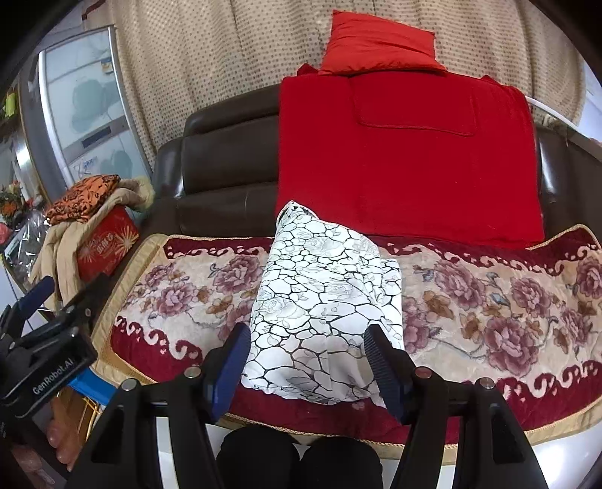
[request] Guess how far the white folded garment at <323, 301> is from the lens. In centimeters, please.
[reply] 34.9cm.
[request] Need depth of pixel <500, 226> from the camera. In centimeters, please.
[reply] 48.5cm.
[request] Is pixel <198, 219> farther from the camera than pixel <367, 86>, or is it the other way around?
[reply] Pixel <198, 219>.
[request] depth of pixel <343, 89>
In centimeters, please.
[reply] 56.5cm.
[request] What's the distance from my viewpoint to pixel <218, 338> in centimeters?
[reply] 43.1cm.
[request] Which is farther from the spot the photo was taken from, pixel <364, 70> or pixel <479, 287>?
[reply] Pixel <364, 70>.
